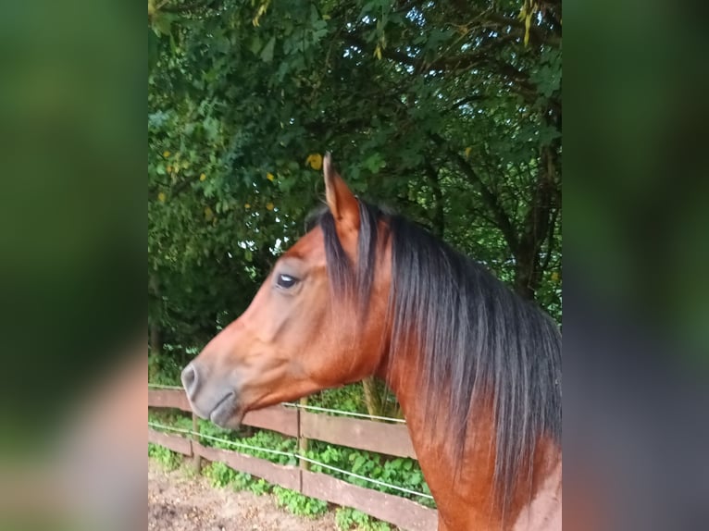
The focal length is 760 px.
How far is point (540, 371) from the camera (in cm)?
284.7
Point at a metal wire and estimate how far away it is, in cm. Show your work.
Location: (290, 454)
Edges: (148, 421), (431, 496)
Apparent size = √((431 - 148)² + (496 - 421)²) = 293 px
True size ≈ 135.9 cm
Distance from the camera = focal length · true size / apparent size = 760 · 135.9 / 293 = 352.5 cm
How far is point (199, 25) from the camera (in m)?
3.492
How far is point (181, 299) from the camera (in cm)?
356.5
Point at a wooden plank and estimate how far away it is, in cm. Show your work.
Location: (254, 417)
Edges: (148, 395), (296, 425)
Apparent size = √((296 - 148)² + (425 - 395)²) = 151 px
True size ≈ 67.0 cm
Distance from the camera = focal length · true size / apparent size = 760 · 67.0 / 151 = 337.2 cm
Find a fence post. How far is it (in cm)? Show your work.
Location: (302, 438)
Edges: (301, 399), (304, 469)
Apparent size = √((304 - 301)² + (469 - 399)²) = 70 px
True size ≈ 32.0 cm
Distance from the camera = focal length · true size / apparent size = 760 · 32.0 / 70 = 347.4 cm
